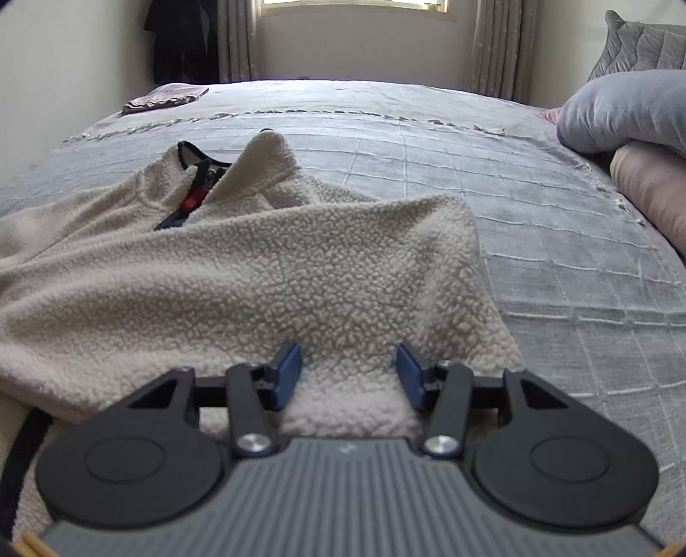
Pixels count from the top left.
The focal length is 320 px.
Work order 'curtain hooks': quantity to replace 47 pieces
**How much more depth does the folded pinkish cloth seen at (162, 96) have than the point at (406, 235)? Report lengths in cm.**
Approximately 68.8 cm.

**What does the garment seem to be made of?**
Fuzzy fleece

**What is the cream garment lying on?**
The cream garment is lying on the bed.

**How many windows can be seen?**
One

**Does the point at (88, 213) appear deeper in the image than the point at (346, 342)? True or false?**
True.

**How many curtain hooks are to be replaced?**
The work order says 47 pieces are to be replaced.

**Say the depth of the grey quilted bedspread seen at (557, 214). Report lengths in cm.**
Approximately 33.3 cm.

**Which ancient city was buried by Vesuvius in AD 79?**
Pompeii

**What's the as-the-crow-flies distance from the cream fleece jacket seen at (257, 265) to the folded pinkish cloth seen at (162, 96)? Report lengths in cm.**
Approximately 118.0 cm.

